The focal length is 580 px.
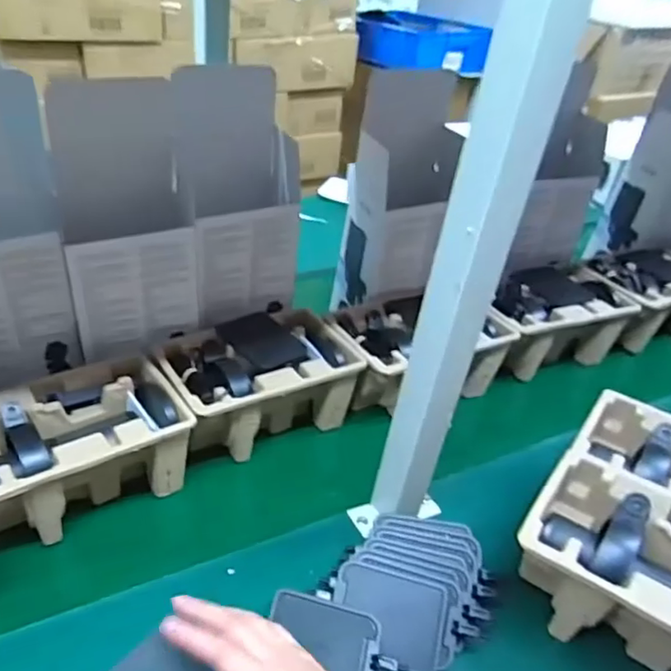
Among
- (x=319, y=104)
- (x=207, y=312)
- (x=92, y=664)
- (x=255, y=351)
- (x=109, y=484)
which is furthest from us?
(x=319, y=104)

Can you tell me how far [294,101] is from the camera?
2.306m

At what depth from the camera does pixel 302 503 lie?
721 mm

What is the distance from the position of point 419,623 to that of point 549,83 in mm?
433

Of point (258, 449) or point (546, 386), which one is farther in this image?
point (546, 386)

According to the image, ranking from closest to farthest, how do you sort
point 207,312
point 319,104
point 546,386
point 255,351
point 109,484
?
point 109,484 → point 255,351 → point 207,312 → point 546,386 → point 319,104

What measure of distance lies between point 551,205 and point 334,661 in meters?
0.775

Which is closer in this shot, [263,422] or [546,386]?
[263,422]

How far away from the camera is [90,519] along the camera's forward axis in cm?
58.3

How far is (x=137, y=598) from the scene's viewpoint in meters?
0.514

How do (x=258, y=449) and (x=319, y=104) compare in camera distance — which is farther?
(x=319, y=104)

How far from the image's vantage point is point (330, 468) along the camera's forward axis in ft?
2.431

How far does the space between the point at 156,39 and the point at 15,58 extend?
0.434 meters

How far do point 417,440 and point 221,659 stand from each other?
266mm

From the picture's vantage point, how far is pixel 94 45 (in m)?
1.793

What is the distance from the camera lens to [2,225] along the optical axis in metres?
0.720

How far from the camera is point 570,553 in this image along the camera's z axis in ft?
1.614

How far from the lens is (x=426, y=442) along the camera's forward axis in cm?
55.6

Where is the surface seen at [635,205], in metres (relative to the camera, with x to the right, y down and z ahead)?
(0.523, -0.224, 1.135)

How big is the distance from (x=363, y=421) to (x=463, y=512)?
0.166 metres

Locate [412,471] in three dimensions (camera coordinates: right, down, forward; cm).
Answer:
(7.3, 13.4, 56.9)

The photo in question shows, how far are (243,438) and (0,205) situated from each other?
438mm

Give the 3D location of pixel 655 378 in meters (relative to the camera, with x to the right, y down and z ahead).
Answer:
(0.534, 0.078, 1.060)
